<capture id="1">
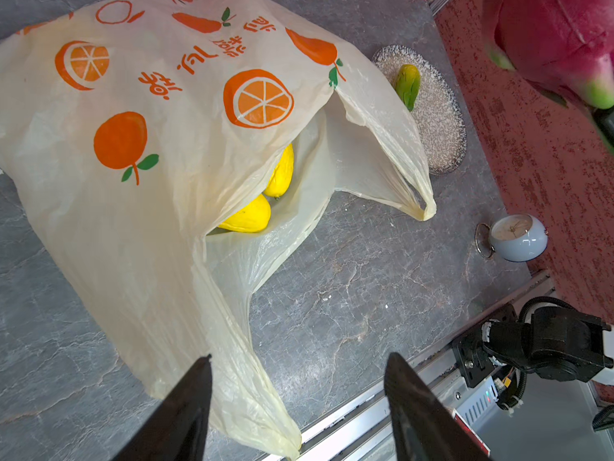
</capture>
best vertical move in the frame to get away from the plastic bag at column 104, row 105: down
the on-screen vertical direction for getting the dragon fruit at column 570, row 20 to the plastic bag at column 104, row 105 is down
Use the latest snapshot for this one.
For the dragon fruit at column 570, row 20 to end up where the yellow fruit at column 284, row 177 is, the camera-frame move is 182 mm left, 69 mm down and 175 mm forward.
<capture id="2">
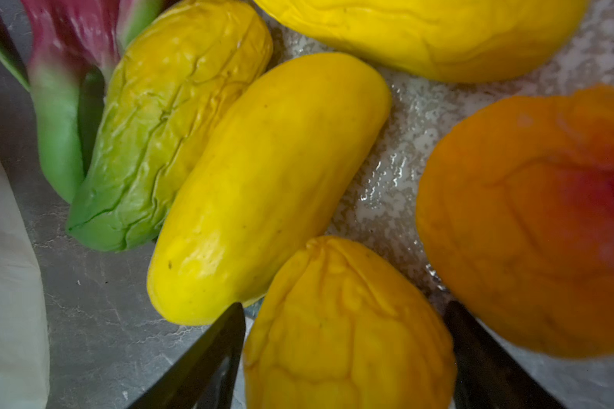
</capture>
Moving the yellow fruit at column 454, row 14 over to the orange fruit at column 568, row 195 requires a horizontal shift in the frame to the right.
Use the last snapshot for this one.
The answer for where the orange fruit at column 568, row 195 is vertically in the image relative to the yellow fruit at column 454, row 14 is down.
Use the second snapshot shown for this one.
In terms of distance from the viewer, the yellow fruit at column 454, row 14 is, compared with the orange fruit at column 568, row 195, farther.
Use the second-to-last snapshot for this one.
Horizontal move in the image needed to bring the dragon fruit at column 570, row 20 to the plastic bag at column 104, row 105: left.
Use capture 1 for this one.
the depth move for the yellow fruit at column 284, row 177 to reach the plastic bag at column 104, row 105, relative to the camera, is closer
